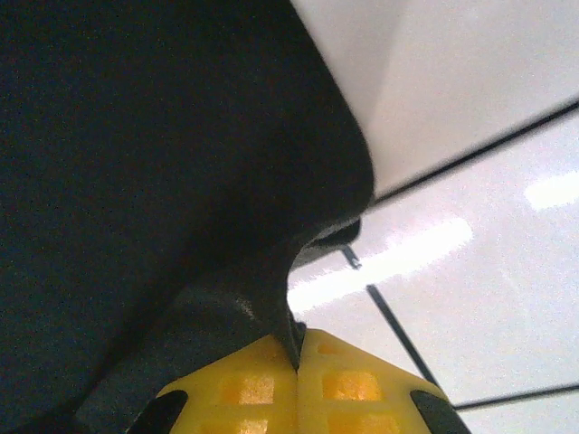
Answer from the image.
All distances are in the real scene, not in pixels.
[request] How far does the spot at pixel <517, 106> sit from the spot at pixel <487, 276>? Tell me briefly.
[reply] About 5.5 cm, straight-line.
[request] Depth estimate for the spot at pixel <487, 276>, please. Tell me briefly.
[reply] That's 12.0 cm.
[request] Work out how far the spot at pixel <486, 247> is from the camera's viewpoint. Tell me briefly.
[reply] About 11.6 cm from the camera.
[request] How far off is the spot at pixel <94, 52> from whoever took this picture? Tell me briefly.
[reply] Roughly 11.5 cm.
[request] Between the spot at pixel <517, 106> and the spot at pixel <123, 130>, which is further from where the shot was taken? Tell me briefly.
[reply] That would be the spot at pixel <123, 130>.
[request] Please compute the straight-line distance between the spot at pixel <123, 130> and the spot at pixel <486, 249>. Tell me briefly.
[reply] It comes to 12.9 cm.
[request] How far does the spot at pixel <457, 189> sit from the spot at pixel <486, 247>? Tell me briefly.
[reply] roughly 2.3 cm
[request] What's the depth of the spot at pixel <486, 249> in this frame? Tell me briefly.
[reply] The camera is 11.6 cm from the spot at pixel <486, 249>.
